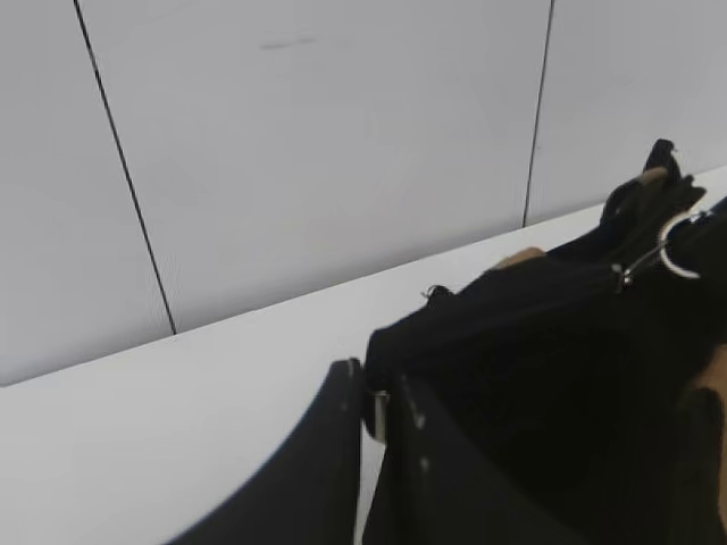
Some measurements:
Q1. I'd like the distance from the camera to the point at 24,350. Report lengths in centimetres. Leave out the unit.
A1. 44.9

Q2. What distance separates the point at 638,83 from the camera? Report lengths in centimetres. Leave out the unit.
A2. 62.9

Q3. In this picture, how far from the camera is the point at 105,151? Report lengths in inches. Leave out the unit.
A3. 16.1

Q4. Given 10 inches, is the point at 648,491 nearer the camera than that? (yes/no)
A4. yes

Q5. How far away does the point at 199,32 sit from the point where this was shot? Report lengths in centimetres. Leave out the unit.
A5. 40.5

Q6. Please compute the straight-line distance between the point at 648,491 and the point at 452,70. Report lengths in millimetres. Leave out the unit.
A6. 421

